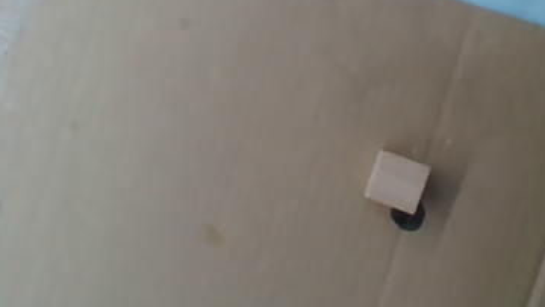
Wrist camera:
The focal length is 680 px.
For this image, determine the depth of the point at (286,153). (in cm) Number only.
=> 41.9
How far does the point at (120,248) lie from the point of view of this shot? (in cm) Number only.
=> 43.8
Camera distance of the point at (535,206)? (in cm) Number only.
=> 39.9
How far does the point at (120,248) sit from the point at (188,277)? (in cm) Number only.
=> 4.6
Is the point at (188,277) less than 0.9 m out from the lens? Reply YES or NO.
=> YES.
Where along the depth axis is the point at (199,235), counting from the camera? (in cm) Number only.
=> 43.0
